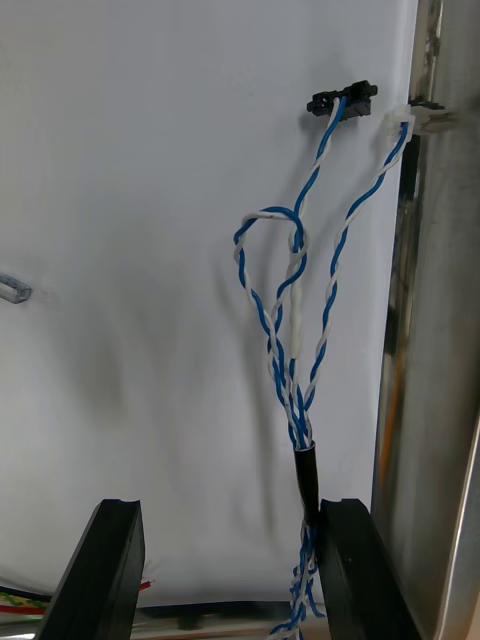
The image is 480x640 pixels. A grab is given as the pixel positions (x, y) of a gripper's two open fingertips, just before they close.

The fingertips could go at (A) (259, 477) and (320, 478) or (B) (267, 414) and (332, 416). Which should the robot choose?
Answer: B

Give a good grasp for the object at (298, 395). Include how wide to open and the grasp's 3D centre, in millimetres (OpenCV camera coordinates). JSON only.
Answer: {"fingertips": [[252, 425], [343, 407]], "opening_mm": 28, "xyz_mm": [20, 30, 121]}

